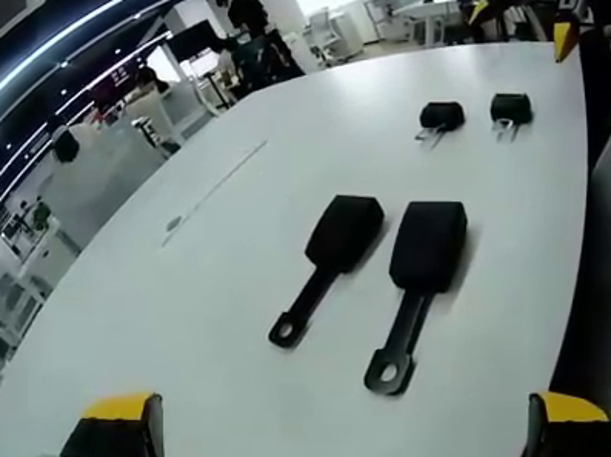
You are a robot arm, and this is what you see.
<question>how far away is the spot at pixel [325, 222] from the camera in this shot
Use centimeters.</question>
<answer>30.9 centimeters</answer>
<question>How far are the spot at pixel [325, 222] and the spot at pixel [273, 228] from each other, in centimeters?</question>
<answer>11.1 centimeters</answer>
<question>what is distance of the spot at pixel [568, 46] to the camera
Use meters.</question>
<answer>0.215 meters</answer>
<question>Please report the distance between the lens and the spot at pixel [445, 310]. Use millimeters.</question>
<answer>216 millimeters</answer>
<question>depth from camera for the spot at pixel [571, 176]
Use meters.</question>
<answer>0.231 meters</answer>
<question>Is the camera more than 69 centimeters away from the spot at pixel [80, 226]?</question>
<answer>yep</answer>
